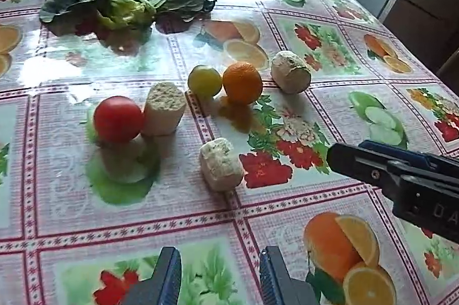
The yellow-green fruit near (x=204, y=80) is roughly 2.7 cm across.
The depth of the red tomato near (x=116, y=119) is 18.2 cm.
